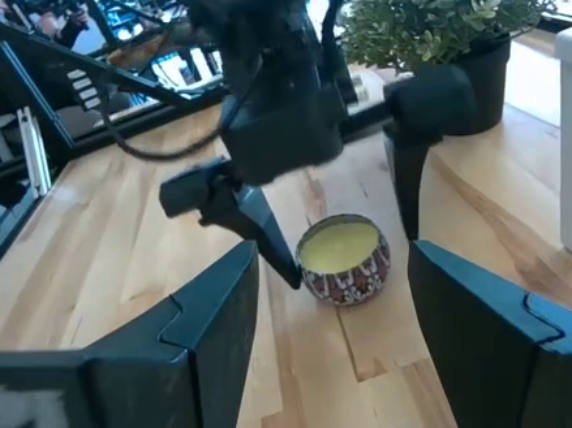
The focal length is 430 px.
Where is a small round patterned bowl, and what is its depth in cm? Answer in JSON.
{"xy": [344, 247], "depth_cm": 27.9}
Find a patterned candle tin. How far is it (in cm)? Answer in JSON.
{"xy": [344, 289], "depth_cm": 26.4}
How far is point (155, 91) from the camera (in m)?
0.691
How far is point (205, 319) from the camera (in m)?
0.066
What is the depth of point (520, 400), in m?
0.067
